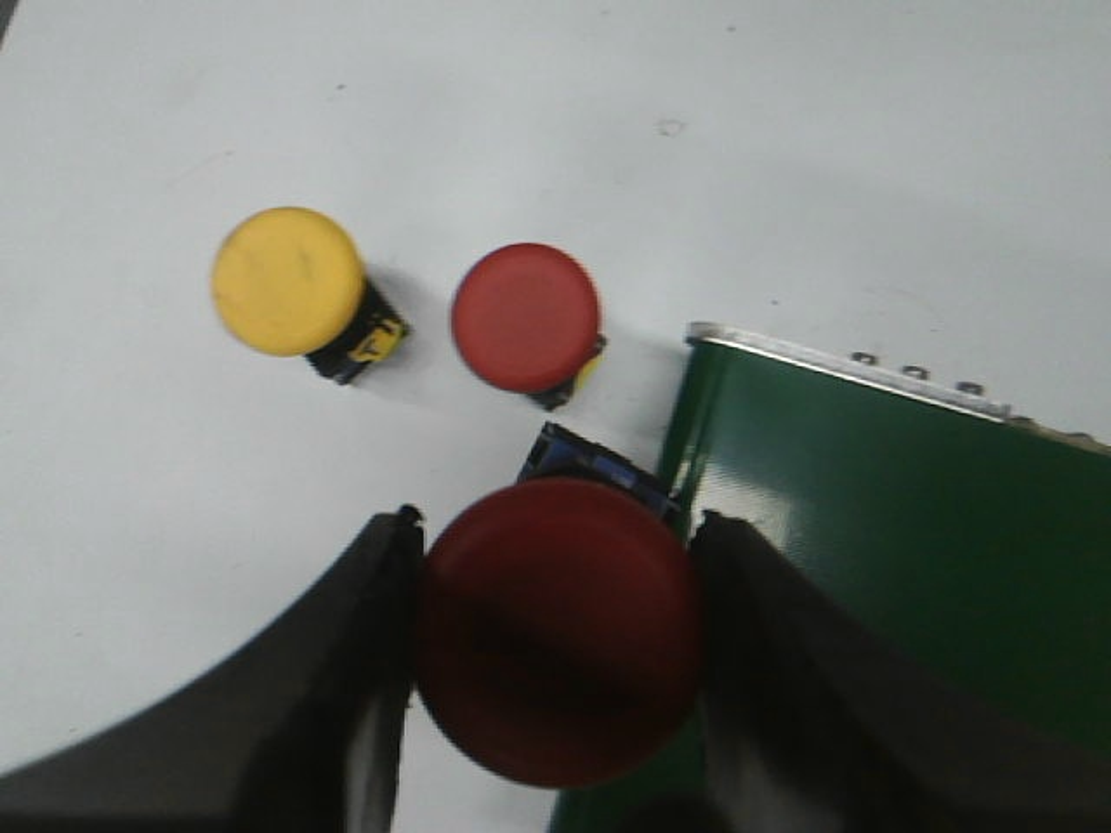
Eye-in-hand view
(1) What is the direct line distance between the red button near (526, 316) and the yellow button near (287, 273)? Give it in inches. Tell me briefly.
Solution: From the red button near (526, 316) to the yellow button near (287, 273) it is 2.4 inches.
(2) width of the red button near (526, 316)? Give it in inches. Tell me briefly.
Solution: The red button near (526, 316) is roughly 1.5 inches across.
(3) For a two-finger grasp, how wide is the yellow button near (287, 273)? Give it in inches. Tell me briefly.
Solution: The breadth of the yellow button near (287, 273) is about 1.5 inches.
